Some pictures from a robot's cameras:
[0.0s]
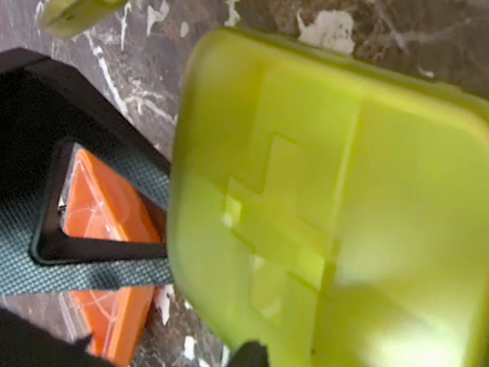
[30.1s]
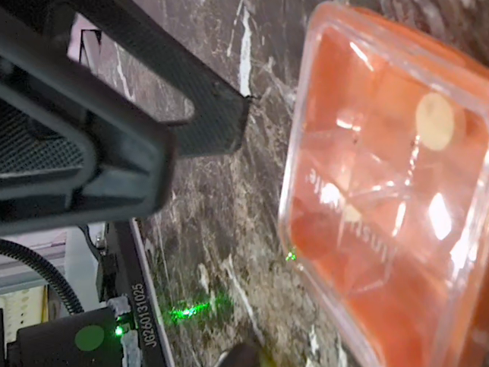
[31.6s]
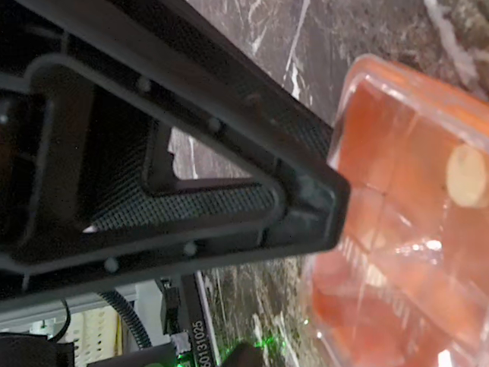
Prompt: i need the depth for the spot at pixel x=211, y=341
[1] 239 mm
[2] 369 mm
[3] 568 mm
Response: 2

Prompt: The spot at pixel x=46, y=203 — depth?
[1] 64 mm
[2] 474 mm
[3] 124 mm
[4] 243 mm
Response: 3

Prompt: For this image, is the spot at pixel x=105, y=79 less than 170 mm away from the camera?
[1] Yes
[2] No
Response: 1

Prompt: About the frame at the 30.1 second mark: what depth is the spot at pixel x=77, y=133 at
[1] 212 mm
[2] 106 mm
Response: 2

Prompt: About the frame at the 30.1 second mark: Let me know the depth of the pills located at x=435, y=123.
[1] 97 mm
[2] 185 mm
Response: 1

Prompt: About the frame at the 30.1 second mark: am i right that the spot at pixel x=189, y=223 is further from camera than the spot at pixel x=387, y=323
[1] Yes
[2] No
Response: 1

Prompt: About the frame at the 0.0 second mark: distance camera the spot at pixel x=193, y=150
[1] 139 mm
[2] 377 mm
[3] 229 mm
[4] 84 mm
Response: 1

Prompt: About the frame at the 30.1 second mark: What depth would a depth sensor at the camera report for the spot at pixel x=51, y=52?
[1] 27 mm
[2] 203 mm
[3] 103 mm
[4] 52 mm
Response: 3

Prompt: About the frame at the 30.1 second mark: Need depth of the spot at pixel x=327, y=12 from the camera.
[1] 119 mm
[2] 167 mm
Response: 1

